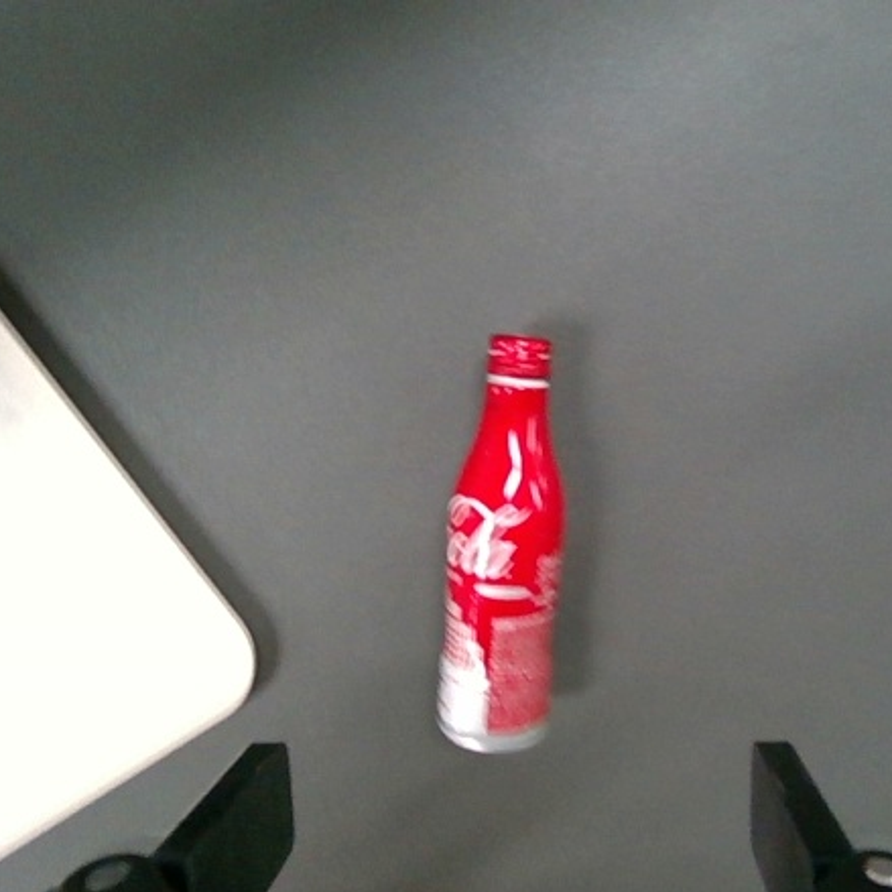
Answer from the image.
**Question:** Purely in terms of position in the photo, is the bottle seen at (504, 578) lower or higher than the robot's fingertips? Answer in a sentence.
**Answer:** In the photo, the bottle seen at (504, 578) appears higher than the robot's fingertips.

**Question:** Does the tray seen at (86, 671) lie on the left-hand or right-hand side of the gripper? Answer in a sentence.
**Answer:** With the gripper as reference, the tray seen at (86, 671) sits to the left.

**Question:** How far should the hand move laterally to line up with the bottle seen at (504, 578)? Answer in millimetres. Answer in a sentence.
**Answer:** The left-right offset of the bottle seen at (504, 578) with respect to the end effector is 15 mm to the left.

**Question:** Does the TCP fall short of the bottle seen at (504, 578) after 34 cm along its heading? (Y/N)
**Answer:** N

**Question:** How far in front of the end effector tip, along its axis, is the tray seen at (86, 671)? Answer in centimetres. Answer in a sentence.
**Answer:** The forward distance from the fingertips along the gripper's axis to the tray seen at (86, 671) is 22.3 cm.

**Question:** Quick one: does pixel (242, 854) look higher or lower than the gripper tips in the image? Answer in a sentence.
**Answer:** Pixel (242, 854) is lower in the image.

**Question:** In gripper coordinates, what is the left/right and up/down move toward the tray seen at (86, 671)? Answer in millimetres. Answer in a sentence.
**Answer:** The alignment correction needed for the tray seen at (86, 671) in the gripper's frame is 228 mm to the left and 67 mm down.

